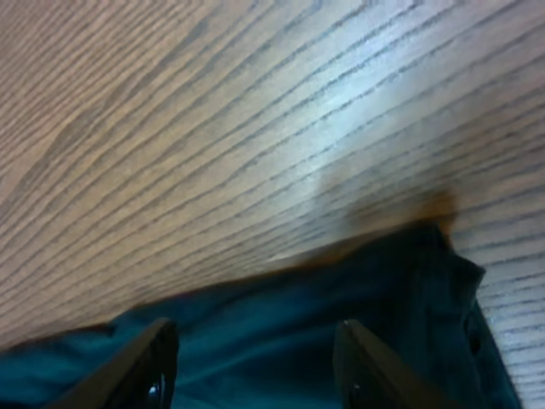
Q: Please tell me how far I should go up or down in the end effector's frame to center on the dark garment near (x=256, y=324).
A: 62 millimeters down.
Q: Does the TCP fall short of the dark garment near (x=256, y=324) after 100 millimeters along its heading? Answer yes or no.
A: No.
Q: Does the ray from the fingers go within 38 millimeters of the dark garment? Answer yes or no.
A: No.
